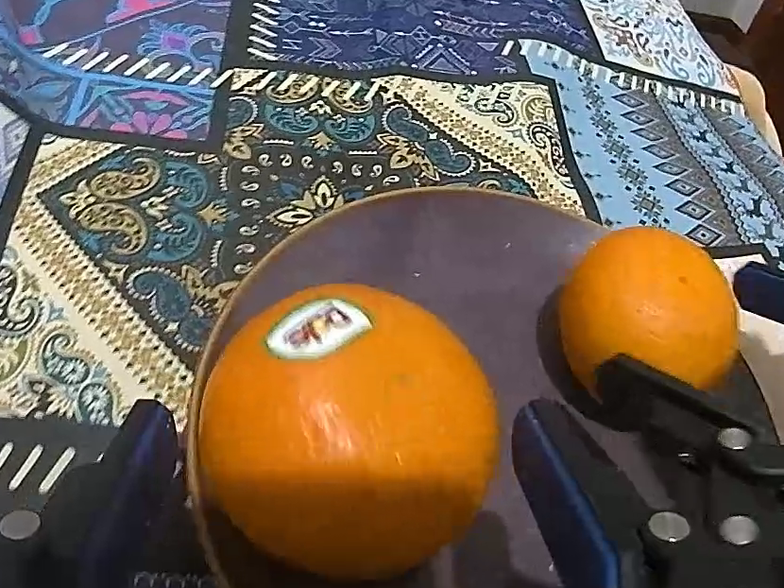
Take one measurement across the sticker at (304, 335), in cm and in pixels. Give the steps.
True size ≈ 2.0 cm
Edges: (271, 352), (358, 308)
Size in pixels = √((358 - 271)² + (352 - 308)²) = 97 px
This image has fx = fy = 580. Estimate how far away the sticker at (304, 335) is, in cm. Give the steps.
Distance = focal length · true size / size in pixels = 580 · 2.0 / 97 = 12.0 cm
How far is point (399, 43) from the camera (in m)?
0.28
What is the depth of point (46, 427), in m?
0.14
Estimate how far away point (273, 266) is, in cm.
17.6
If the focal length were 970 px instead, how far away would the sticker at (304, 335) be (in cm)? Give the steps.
Distance = focal length · true size / size in pixels = 970 · 2.0 / 97 = 20.0 cm
